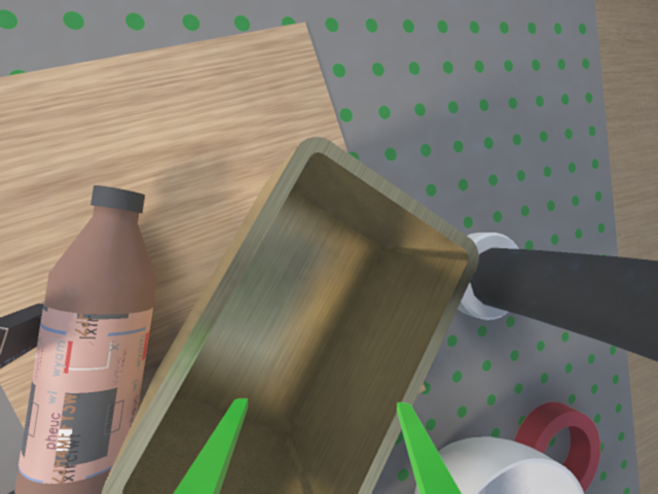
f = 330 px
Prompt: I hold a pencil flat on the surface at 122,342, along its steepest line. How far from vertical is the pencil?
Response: 49°.

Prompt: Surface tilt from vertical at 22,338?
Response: 0°.

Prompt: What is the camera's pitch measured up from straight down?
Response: 18°.

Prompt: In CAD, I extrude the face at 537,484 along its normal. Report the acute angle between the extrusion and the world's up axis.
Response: 69°.

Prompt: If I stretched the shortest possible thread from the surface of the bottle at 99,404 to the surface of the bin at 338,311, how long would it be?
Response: 0.4 centimeters.

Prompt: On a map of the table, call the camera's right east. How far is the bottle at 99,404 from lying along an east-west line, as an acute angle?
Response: 81°.

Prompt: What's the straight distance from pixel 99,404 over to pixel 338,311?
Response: 18.2 centimeters.

